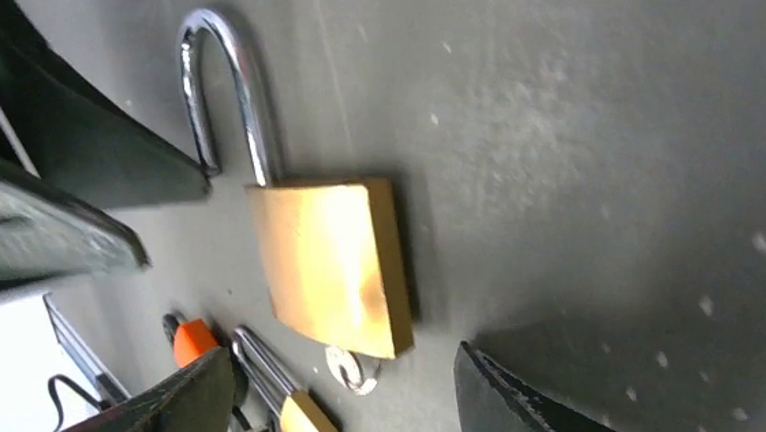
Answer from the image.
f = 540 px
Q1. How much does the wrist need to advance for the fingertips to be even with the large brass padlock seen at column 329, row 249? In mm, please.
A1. 26 mm.

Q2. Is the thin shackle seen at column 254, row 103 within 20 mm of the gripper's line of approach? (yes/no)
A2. No.

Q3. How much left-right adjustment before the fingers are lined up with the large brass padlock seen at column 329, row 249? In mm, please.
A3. Left 5 mm.

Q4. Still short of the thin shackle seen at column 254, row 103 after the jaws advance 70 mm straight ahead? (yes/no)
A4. Yes.

